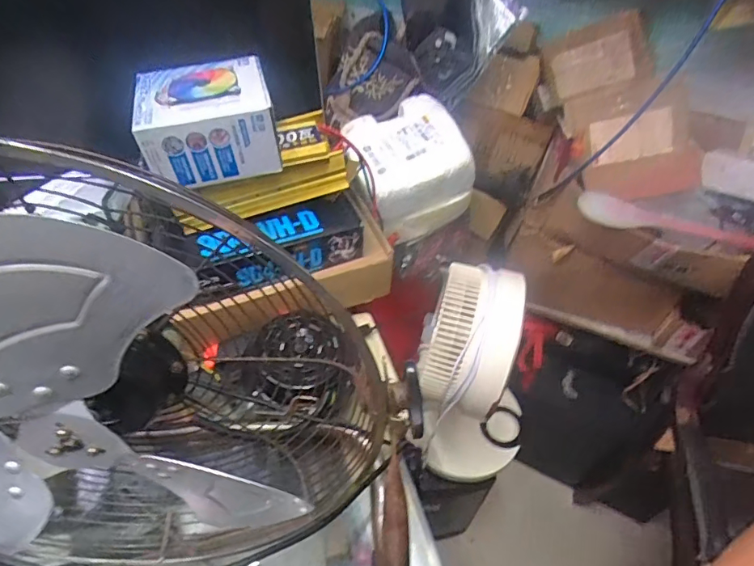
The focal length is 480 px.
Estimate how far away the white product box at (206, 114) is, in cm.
53.9
